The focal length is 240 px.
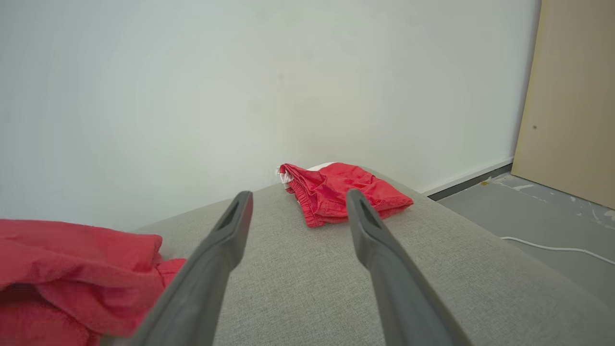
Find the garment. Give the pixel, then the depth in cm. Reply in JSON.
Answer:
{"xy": [72, 260], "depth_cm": 18.9}

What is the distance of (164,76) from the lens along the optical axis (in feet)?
1.681

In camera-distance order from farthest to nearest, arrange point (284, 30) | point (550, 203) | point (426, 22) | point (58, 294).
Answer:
point (550, 203) → point (426, 22) → point (284, 30) → point (58, 294)

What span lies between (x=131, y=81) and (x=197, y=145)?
0.182 m

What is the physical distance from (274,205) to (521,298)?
13.06 inches

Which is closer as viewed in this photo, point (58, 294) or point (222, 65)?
point (58, 294)

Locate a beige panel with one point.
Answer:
(572, 96)

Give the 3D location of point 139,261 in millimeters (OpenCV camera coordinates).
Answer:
(-190, 80, 263)

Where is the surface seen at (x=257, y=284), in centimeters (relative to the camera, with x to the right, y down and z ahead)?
(-5.4, 10.4, 25.9)

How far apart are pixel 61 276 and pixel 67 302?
2.5 cm

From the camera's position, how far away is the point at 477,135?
85.9 cm

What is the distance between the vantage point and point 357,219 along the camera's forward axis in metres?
0.095

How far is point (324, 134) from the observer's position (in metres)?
0.667

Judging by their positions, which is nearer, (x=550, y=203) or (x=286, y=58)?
(x=286, y=58)

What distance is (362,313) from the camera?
0.215 meters

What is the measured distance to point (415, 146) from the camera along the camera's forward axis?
30.81 inches

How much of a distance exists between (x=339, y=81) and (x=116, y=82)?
0.518m

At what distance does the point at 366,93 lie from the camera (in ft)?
2.195

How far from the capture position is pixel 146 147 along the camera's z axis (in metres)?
0.543
